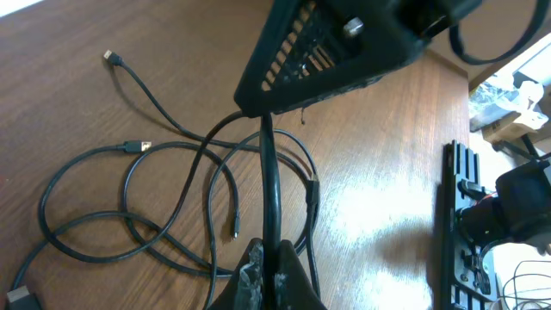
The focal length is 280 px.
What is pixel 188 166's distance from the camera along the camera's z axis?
37.3cm

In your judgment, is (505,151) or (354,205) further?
(505,151)

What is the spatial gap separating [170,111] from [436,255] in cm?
45.9

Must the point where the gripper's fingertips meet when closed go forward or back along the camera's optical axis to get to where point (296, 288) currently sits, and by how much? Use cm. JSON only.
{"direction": "back", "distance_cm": 3.2}

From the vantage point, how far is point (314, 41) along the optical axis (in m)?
0.125

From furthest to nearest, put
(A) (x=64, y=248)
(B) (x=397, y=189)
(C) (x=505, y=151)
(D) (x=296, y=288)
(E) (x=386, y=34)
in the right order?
(C) (x=505, y=151), (B) (x=397, y=189), (A) (x=64, y=248), (E) (x=386, y=34), (D) (x=296, y=288)

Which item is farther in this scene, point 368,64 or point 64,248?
point 64,248

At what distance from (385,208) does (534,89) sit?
2.507 m

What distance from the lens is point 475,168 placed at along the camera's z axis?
1.767 feet

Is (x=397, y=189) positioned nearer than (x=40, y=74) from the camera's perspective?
No

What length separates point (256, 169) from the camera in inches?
15.93

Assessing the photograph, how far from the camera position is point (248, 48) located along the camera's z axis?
1.765 feet

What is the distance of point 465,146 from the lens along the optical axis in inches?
22.28

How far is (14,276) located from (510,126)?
279.2 centimetres

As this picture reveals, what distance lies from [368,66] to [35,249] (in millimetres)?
344

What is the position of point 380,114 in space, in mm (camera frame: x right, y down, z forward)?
(212, -84, 564)

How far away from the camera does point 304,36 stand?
126mm

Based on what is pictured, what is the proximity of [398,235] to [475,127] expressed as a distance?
2.365 metres

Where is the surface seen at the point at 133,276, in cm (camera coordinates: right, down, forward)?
(-14.8, 12.6, 28.9)

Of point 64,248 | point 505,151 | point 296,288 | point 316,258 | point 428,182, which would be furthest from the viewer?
point 505,151

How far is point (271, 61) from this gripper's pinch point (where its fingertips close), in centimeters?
8.4

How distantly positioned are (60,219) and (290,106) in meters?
0.301

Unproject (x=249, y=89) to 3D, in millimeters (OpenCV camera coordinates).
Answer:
(-13, -32, 135)

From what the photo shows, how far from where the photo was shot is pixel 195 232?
331mm

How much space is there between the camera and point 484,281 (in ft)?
1.298

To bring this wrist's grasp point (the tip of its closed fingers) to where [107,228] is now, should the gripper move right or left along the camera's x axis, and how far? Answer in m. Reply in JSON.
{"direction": "left", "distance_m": 0.184}

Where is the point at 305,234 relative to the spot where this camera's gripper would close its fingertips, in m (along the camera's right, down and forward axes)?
(0.040, 0.072, 0.280)
